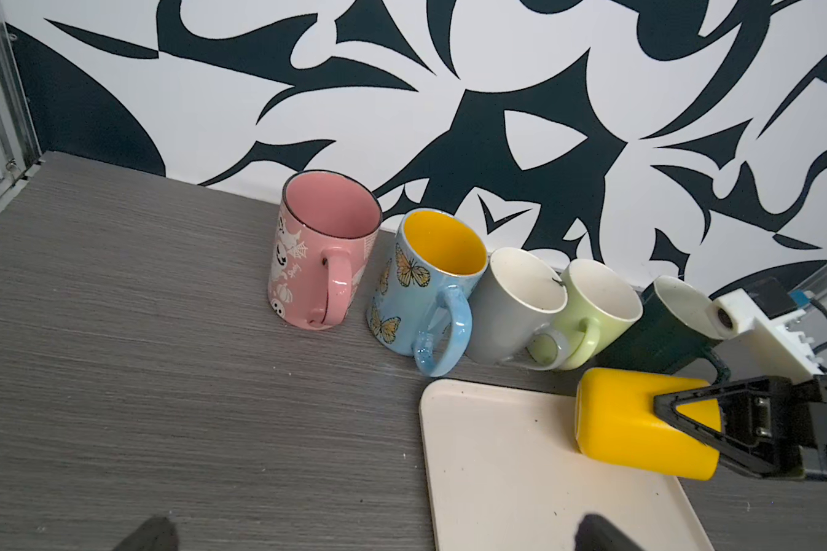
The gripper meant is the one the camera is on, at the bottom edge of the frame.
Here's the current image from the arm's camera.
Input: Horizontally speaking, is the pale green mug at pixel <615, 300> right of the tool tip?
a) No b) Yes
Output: b
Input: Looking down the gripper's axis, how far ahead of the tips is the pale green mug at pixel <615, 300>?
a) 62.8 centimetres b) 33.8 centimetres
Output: b
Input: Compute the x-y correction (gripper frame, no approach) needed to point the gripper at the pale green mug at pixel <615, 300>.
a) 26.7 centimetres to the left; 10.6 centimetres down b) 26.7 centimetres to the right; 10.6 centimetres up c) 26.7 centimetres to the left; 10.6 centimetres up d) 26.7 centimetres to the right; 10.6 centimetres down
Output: d
